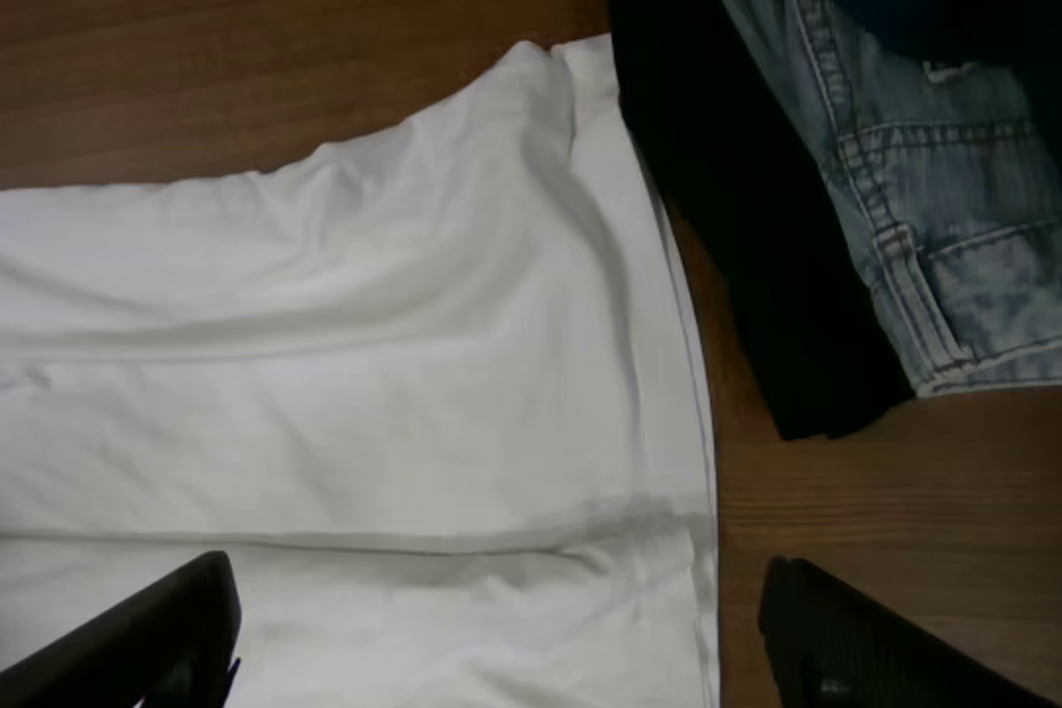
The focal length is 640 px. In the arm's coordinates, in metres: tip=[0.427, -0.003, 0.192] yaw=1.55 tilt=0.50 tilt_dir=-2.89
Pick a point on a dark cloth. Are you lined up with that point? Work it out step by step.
Dark cloth: at (726, 158)
Where the gripper would land: (578, 451)
Error right in the image ~ 0.061 m
Error up in the image ~ 0.123 m
Image right, in the arm's axes = (cos(yaw), sin(yaw)) = (cos(1.55), sin(1.55)) = (0.021, 1.000)
Image up, in the arm's axes = (-sin(yaw), cos(yaw)) = (-1.000, 0.021)
Move = error right * image right + error up * image up = 0.061 * (0.021, 1.000) + 0.123 * (-1.000, 0.021) = (-0.122, 0.064) m
Target = tip + move = (0.427, -0.003) + (-0.122, 0.064) = (0.305, 0.061) m
Distance to move = sqrt((-0.122)**2 + 0.064**2) = 0.138 m
Lined up (within 0.02 m)? 0.138 >= 0.02, so no
